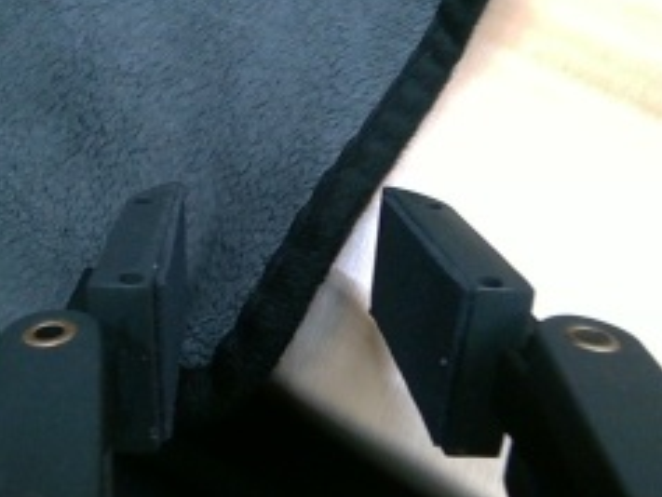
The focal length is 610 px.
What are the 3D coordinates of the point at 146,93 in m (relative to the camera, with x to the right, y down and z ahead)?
(-0.034, -0.029, 0.108)

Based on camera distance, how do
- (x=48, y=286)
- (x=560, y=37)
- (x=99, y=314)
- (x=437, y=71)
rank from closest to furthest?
(x=99, y=314) → (x=48, y=286) → (x=437, y=71) → (x=560, y=37)

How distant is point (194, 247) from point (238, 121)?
0.084ft

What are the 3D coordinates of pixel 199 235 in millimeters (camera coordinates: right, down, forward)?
(-22, -2, 99)

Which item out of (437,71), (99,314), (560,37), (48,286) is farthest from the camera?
(560,37)

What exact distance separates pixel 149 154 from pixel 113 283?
4.1 centimetres

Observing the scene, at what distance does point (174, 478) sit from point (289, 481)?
0.018 meters

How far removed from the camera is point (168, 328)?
0.242ft

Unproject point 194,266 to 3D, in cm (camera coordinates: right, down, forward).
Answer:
(-2.3, 0.3, 9.8)

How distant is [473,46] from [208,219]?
0.076 metres

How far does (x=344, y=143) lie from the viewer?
0.109 m

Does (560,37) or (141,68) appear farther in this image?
(560,37)

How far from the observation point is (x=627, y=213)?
140 millimetres

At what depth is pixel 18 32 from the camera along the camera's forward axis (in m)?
0.110

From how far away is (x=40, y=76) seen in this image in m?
0.106

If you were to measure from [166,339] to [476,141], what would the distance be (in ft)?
0.301

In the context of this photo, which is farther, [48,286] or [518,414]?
[48,286]

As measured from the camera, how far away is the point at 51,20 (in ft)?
0.369

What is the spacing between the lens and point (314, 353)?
10.1cm

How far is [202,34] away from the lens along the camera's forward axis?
11.8 cm

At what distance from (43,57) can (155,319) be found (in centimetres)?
6.9

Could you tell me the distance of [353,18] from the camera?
12.4 cm
